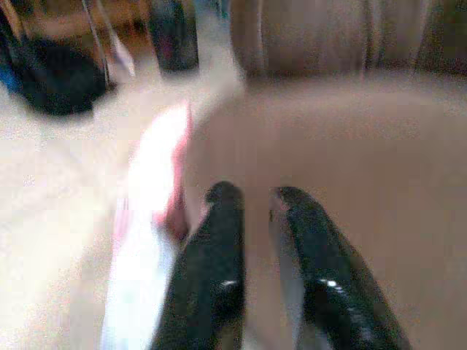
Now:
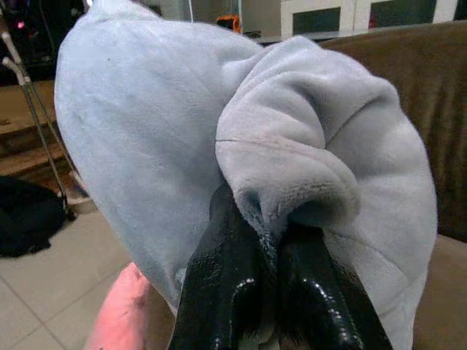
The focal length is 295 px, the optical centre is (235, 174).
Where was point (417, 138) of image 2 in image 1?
out of view
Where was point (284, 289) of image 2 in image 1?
on the gripper
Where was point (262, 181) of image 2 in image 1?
moved
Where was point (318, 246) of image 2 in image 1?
on the gripper
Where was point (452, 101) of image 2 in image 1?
out of view
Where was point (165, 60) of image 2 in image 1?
out of view
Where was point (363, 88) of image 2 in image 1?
out of view
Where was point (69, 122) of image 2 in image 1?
out of view
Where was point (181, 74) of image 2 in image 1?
out of view
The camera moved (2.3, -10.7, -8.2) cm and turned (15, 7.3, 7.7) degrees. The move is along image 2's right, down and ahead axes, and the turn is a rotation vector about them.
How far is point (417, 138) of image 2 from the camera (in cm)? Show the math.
Match in image 1: out of view, so can't triangulate
Estimated depth ≈ 11.2 cm
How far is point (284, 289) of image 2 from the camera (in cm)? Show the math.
Match in image 1: it moves with the camera, so can't triangulate
Estimated depth ≈ 6.1 cm
